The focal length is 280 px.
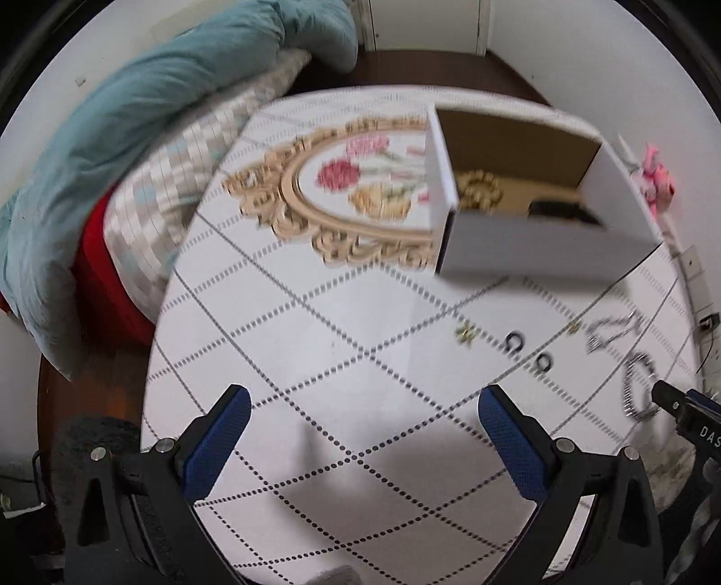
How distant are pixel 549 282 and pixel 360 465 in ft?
0.628

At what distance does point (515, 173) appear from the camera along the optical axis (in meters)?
0.218

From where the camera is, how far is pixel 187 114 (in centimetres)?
31.1

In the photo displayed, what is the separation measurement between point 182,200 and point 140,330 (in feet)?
0.736

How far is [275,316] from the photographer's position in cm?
19.5

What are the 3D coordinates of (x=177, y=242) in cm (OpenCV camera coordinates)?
(-21.7, -7.4, 26.4)

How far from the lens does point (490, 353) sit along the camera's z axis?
0.553 feet

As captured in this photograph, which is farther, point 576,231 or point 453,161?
point 453,161

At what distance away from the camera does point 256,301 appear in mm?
201

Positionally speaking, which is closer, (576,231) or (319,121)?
(576,231)

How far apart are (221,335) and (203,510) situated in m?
0.144

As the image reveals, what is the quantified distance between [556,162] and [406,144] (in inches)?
6.19

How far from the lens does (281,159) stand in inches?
10.44

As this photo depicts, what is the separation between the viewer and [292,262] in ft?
0.691

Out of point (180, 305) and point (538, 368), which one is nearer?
point (538, 368)

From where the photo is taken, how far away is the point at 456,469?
14.4cm

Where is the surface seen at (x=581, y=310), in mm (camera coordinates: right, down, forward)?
(174, 4, 170)
